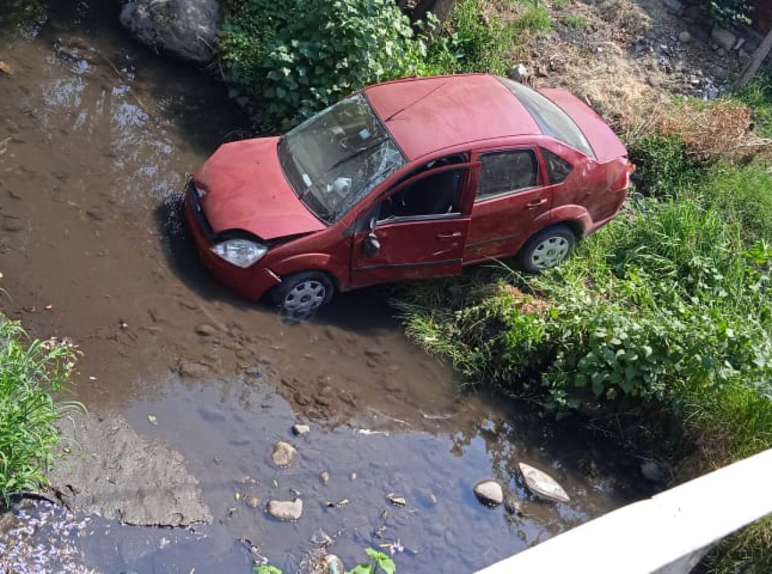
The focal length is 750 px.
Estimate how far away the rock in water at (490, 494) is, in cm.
580.9
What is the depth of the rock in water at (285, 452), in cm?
554.7
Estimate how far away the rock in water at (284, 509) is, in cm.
515.6
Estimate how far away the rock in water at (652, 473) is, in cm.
632.0
